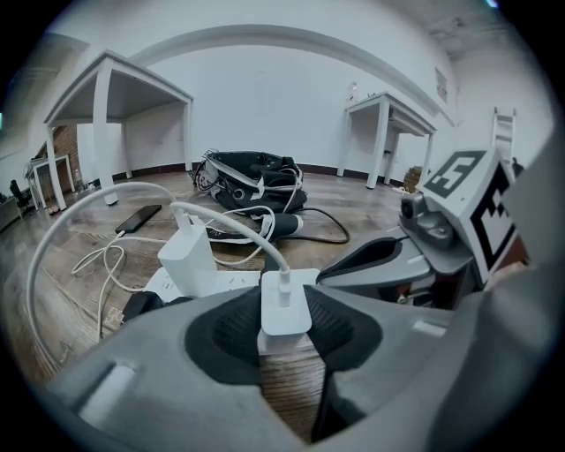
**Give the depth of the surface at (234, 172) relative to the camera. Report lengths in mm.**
327 mm

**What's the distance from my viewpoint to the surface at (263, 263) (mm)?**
211 mm

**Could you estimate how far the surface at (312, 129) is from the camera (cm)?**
115.9 cm

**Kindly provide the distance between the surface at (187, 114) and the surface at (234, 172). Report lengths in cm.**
130.2 cm

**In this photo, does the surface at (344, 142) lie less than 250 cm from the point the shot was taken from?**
Yes

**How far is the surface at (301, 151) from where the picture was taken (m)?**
1.262 m

